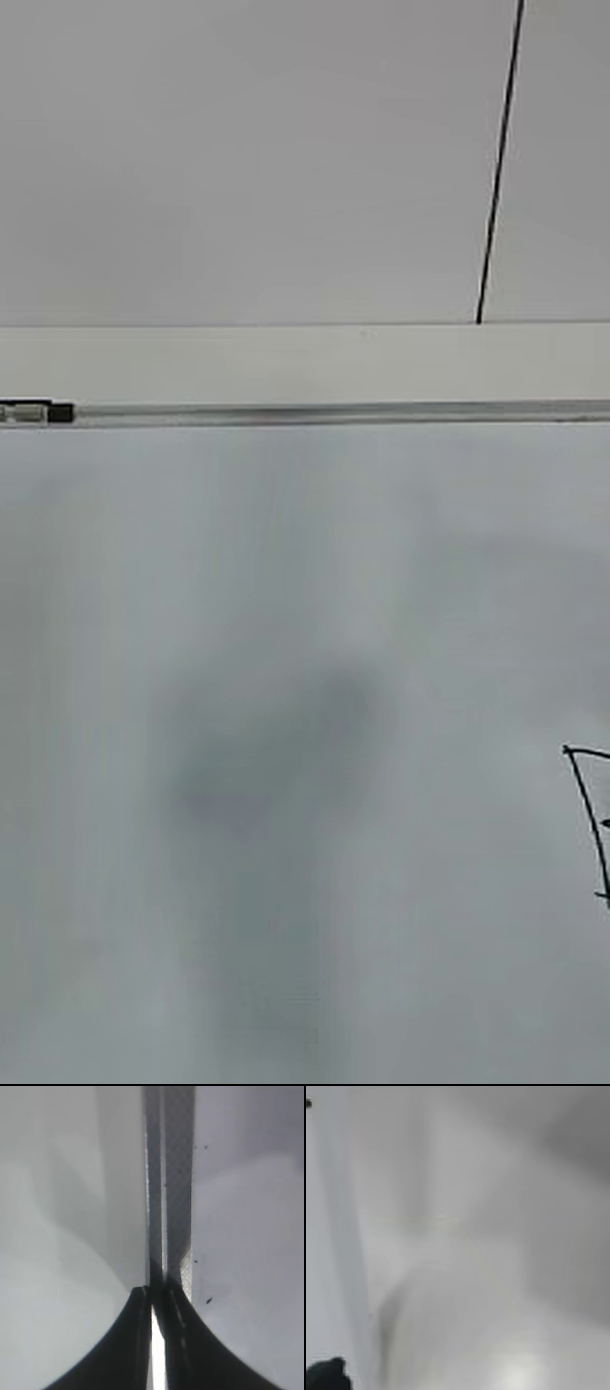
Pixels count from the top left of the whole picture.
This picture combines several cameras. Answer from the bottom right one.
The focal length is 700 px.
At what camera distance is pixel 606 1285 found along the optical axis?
0.392 ft

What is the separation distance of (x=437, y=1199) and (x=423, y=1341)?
0.089 feet

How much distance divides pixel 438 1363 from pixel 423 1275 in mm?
18

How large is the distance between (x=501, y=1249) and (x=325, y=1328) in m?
0.065

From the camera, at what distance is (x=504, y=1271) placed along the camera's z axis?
0.123 m

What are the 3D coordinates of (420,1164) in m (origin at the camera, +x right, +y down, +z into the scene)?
(-0.006, -0.012, 0.121)

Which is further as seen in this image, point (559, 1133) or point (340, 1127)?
point (340, 1127)

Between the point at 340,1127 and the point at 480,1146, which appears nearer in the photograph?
the point at 480,1146

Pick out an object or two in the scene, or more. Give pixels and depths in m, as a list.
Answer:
- eraser [538,1226]: 0.119 m

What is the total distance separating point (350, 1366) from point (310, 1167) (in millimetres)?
49

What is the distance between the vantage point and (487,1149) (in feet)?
0.388

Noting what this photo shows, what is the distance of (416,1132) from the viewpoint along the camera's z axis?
0.394 feet

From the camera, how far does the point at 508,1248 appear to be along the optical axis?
4.78 inches

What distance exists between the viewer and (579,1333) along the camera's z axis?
0.404ft

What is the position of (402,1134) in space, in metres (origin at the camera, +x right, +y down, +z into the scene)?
(-0.009, -0.017, 0.121)

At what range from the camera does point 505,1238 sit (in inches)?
4.77

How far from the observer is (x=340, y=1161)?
0.155 meters
